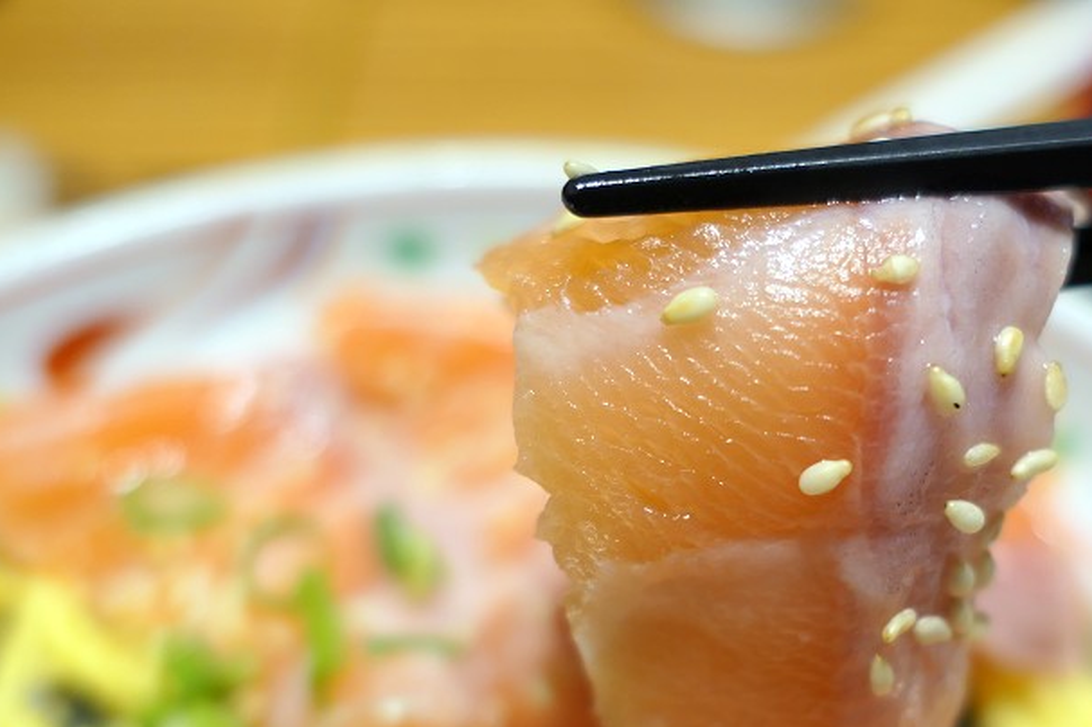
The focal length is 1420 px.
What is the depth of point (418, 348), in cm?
14.6
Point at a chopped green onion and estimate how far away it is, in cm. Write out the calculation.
Location: (321, 630)
Edge pixels: (313, 569), (326, 693)
Span in pixels = sqrt((326 - 313)**2 + (693 - 569)**2) = 125 px
True span ~ 1.0 cm
Depth = focal length * true span / span in pixels = 1420 * 1.0 / 125 = 11.4 cm
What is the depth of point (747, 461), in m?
0.085
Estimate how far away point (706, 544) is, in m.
0.086
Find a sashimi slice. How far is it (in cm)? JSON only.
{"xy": [781, 499], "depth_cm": 8.5}
